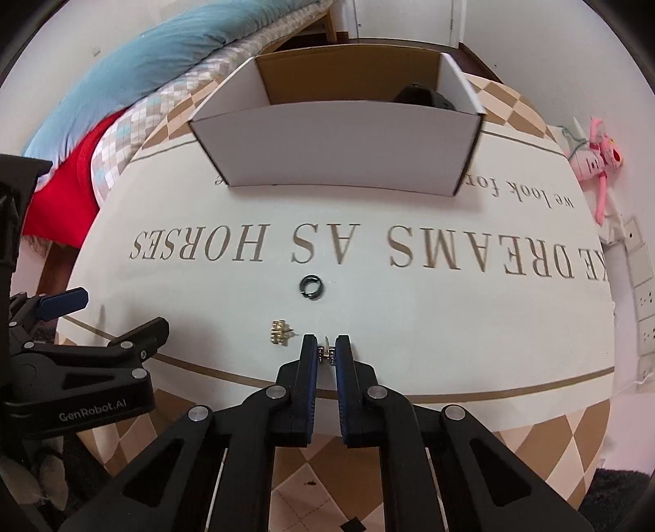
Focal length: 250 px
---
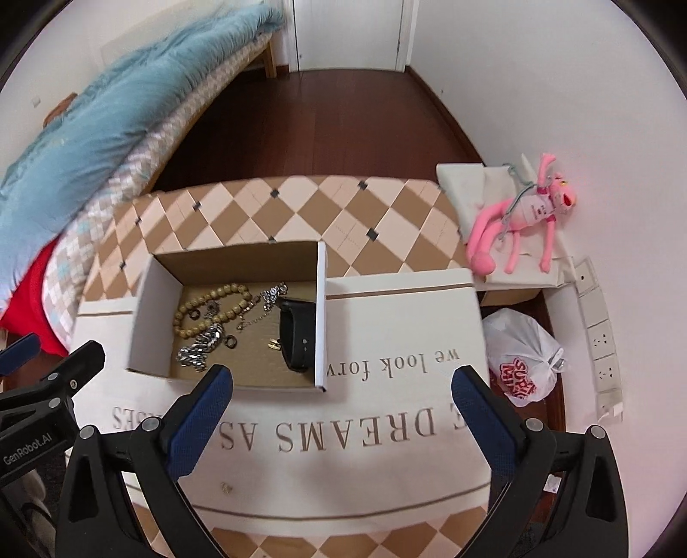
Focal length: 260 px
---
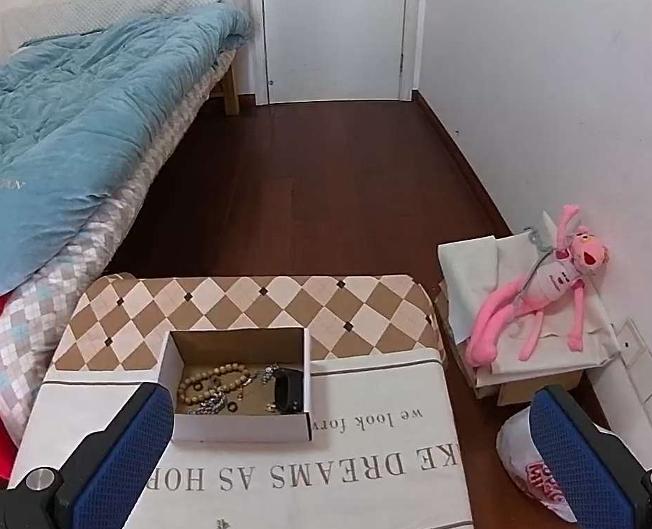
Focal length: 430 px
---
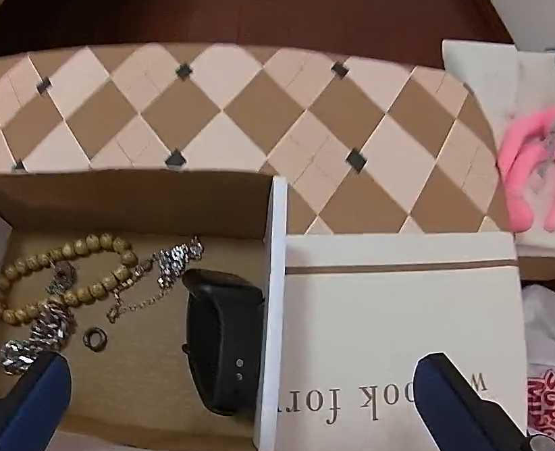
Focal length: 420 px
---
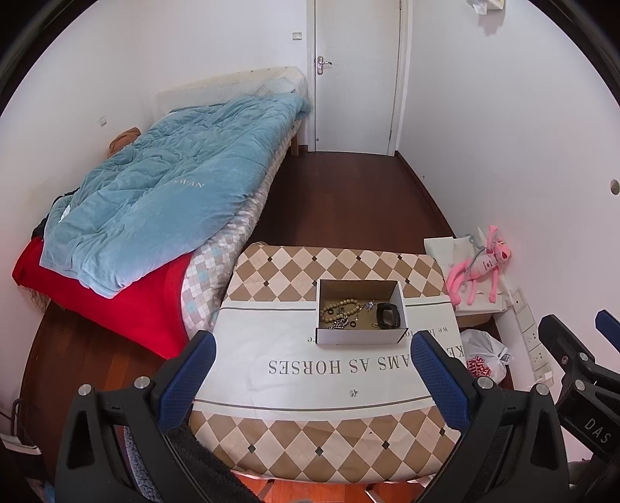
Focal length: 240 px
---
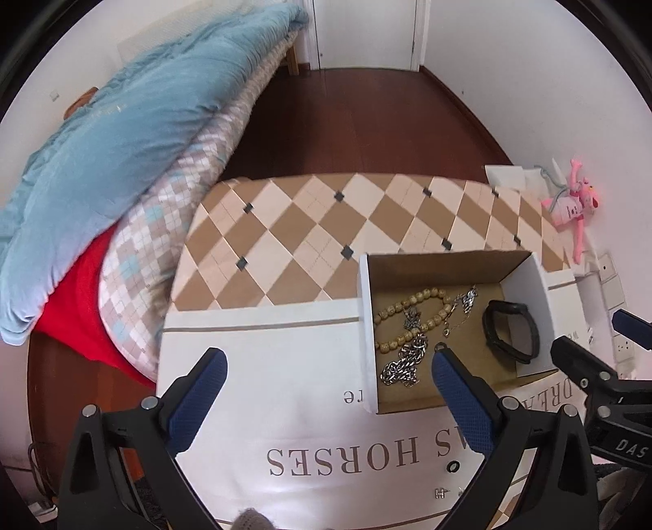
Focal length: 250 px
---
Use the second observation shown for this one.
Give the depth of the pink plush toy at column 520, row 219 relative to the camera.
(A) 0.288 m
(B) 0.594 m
(B)
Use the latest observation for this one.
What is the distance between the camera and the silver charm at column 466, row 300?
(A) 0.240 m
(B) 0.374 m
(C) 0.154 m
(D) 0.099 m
(A)
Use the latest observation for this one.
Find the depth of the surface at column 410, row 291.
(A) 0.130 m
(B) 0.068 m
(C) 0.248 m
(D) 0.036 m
(C)
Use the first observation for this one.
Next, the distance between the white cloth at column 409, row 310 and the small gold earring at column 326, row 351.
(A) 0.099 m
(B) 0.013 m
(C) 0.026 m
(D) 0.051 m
(D)
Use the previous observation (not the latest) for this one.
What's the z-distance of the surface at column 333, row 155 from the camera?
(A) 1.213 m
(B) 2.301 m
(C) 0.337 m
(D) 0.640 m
(B)
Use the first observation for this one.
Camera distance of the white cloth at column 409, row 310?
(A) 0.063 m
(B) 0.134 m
(B)
